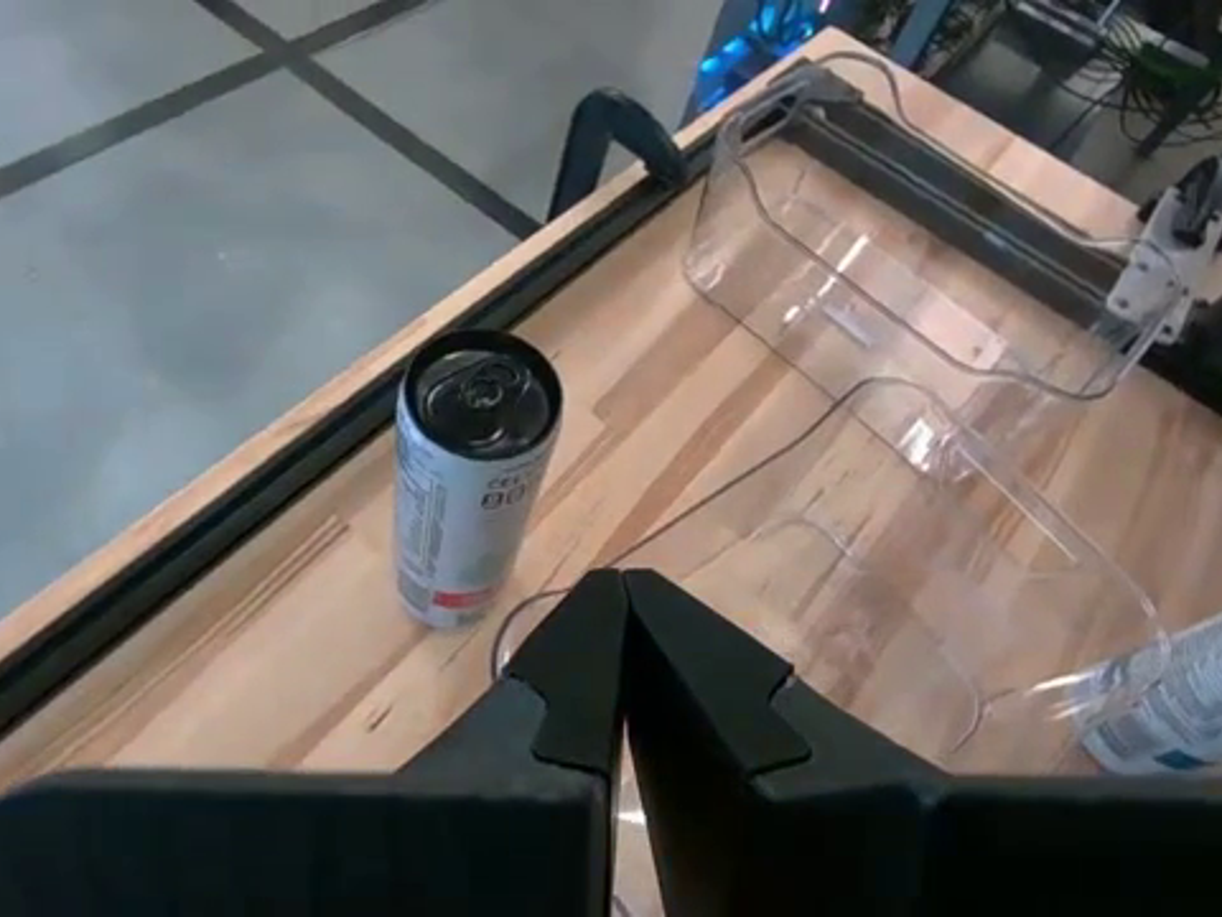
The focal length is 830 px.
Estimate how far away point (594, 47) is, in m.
2.205
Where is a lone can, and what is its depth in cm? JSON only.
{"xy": [474, 485], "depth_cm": 27.9}
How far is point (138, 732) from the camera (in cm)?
34.9
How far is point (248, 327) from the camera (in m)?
1.536
